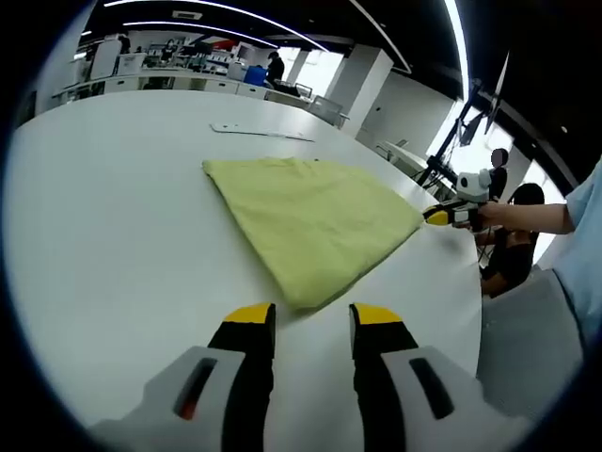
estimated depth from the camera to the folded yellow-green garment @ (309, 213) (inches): 9.1
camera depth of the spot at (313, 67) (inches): 183.0
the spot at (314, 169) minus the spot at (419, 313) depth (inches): 6.7
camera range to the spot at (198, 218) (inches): 6.3
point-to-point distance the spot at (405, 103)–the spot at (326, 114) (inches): 112.4
